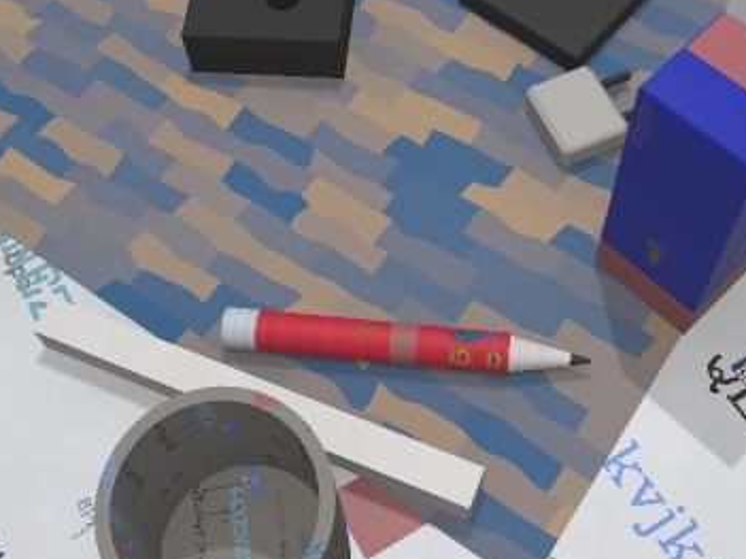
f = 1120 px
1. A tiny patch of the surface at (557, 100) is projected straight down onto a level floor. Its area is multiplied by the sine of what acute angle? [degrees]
90
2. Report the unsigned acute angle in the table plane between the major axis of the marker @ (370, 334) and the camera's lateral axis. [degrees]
7
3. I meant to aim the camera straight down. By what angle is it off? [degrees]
26
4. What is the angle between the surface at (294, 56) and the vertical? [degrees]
0
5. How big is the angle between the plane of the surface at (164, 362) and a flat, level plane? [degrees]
0
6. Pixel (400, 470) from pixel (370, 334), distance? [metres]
0.054
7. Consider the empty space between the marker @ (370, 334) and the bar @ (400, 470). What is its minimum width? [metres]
0.009
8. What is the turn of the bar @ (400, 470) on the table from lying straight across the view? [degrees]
23
